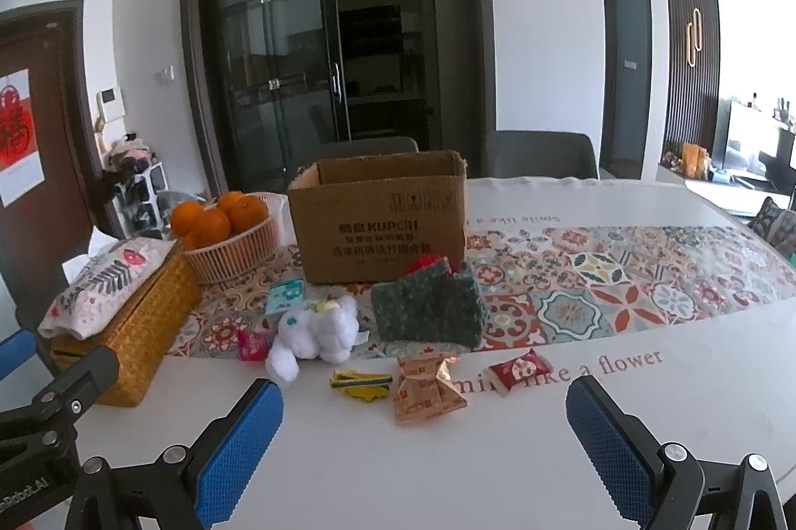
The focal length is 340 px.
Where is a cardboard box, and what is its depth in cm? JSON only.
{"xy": [363, 215], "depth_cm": 43.0}
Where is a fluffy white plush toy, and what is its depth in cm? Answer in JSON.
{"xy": [323, 330], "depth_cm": 33.9}
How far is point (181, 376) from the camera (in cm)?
35.0
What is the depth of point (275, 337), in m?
0.373
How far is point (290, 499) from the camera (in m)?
0.237
